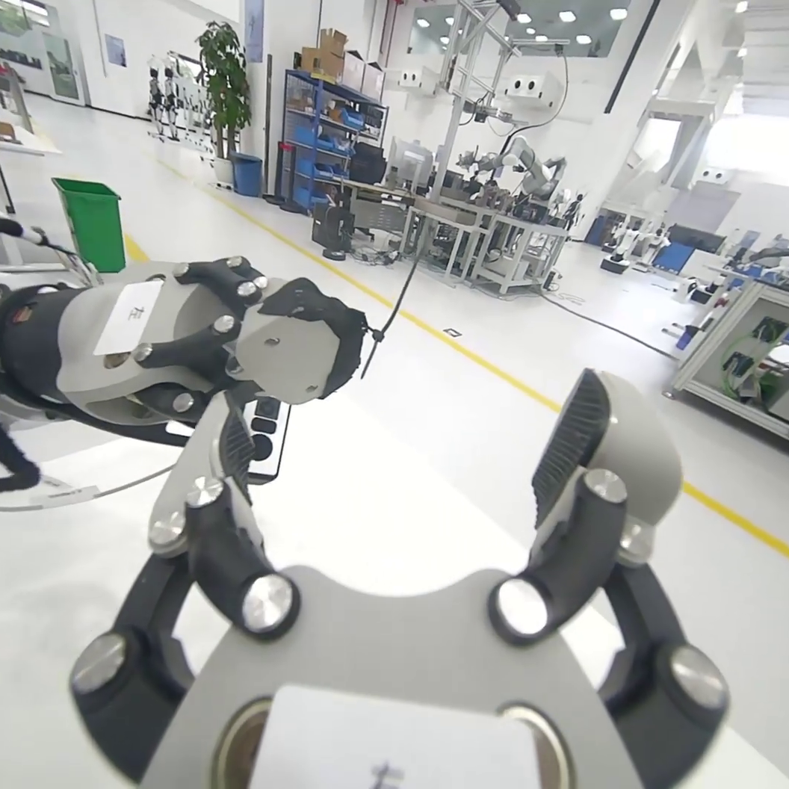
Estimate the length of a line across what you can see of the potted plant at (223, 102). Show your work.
Real size ≈ 48.9 cm
Edges: (210, 104), (249, 99)
Size in pixels = √((249 - 210)² + (104 - 99)²) = 39 px
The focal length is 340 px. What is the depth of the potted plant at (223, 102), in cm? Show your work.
Depth = focal length · real size / size in pixels = 340 · 48.9 / 39 = 426.3 cm
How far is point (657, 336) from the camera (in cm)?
393.2
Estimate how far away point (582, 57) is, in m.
4.54
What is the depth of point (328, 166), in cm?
437.2
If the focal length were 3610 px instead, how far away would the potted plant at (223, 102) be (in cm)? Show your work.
Depth = focal length · real size / size in pixels = 3610 · 48.9 / 39 = 4526.4 cm
